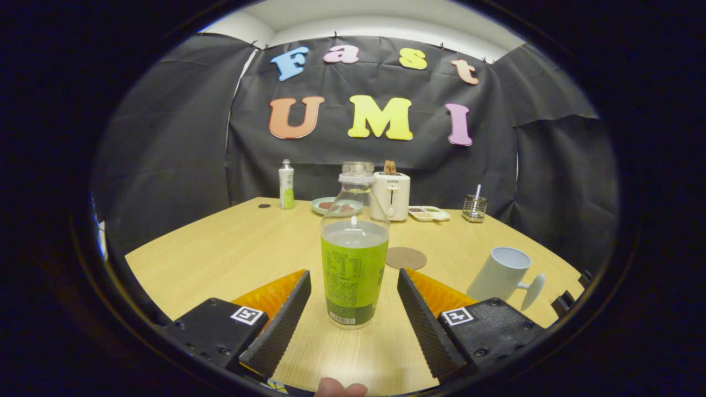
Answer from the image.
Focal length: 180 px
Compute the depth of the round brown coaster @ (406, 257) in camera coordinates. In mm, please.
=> 327 millimeters
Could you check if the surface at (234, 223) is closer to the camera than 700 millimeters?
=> Yes
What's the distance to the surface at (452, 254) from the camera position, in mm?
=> 330 millimeters
